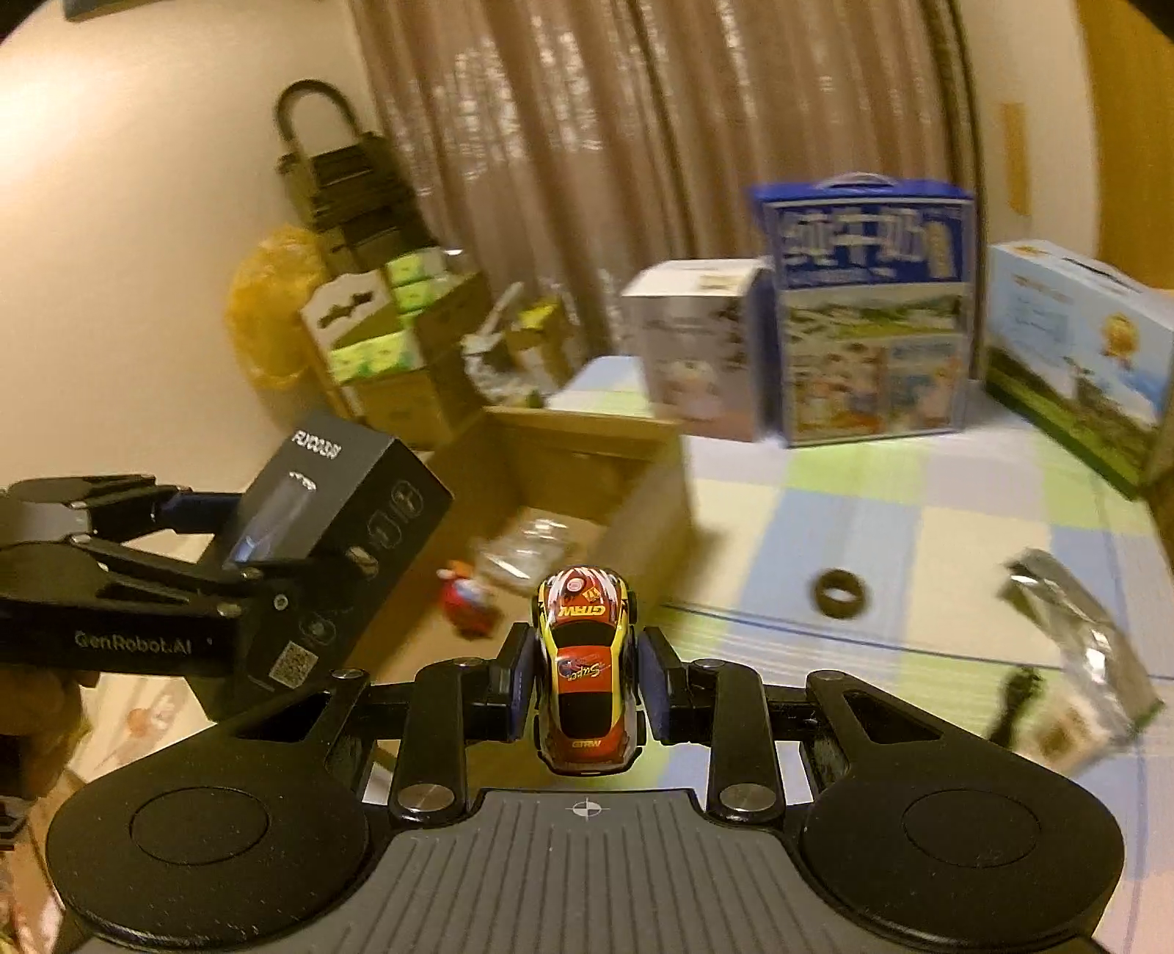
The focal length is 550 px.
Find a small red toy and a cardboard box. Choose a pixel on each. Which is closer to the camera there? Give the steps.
Small red toy: pixel (467, 601), depth ~ 46.0 cm
Cardboard box: pixel (703, 319), depth ~ 54.2 cm
Compare the depths: 46.0 < 54.2
Answer: small red toy
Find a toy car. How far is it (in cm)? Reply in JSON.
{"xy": [588, 726], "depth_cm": 12.4}
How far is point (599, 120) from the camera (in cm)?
133.2
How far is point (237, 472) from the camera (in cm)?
150.3
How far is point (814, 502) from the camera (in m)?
0.515
